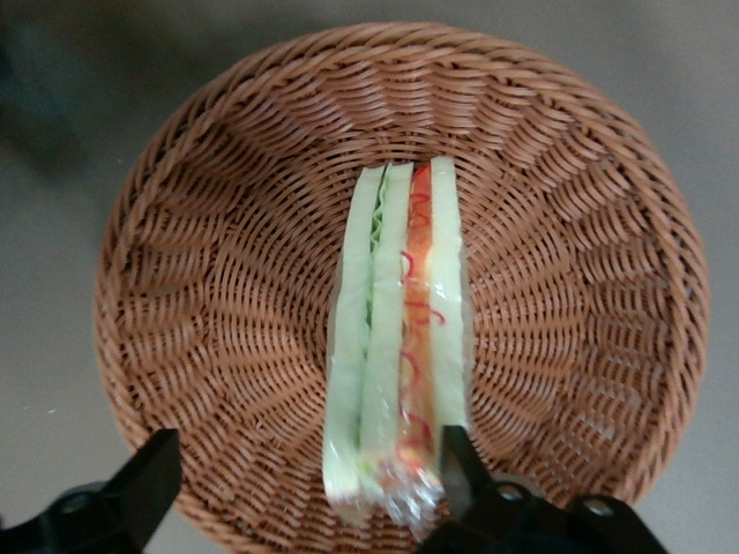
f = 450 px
The sandwich at 398,346 lies at a distance from the basket at 208,231 of about 13.1cm.
Of the basket at 208,231 and the surface at 367,353, the shallower in depth is the surface at 367,353.
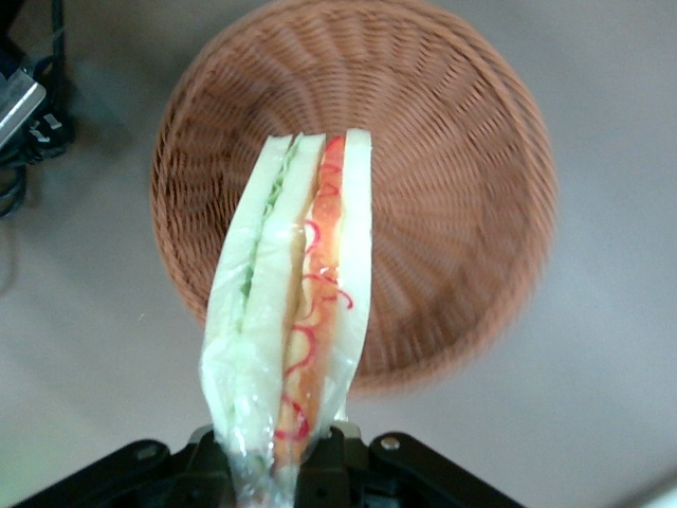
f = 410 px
The empty basket at 444,191 lies at a distance from the sandwich at 297,307 of about 23.4cm.
Of the surface at 104,357 and the sandwich at 297,307, the shallower in depth is the sandwich at 297,307.
